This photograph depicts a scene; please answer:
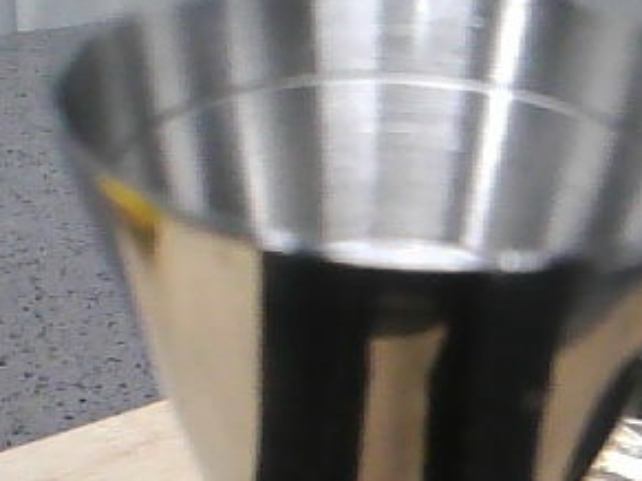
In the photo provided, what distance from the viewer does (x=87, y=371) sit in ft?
1.122

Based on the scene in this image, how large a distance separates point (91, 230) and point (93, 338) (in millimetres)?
70

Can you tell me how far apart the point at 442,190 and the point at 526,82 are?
1.3cm

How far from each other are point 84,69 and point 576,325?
1.72 inches

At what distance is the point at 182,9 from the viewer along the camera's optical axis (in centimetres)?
9.1

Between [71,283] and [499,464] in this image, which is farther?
[71,283]

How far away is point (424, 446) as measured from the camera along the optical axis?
2.45 inches

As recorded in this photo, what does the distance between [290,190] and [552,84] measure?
26 mm

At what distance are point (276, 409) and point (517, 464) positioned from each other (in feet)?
0.049

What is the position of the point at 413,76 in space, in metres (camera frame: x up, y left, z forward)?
(0.015, -0.009, 0.100)

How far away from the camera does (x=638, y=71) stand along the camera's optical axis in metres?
0.093

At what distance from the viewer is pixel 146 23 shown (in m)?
0.089

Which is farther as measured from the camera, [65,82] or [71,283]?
[71,283]

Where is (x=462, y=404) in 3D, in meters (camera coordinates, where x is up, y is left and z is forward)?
(-0.009, -0.008, 0.060)

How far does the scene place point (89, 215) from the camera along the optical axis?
1.394 ft

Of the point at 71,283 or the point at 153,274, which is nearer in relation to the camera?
the point at 153,274

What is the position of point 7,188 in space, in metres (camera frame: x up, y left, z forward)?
(0.020, 0.124, 0.438)

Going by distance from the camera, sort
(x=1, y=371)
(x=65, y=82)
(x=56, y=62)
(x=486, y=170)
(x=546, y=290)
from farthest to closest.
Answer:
(x=56, y=62)
(x=1, y=371)
(x=486, y=170)
(x=65, y=82)
(x=546, y=290)

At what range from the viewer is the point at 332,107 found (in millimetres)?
100

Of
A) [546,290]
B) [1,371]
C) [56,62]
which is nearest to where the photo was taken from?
[546,290]

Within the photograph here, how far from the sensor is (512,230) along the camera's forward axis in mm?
100

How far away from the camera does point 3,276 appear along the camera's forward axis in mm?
384
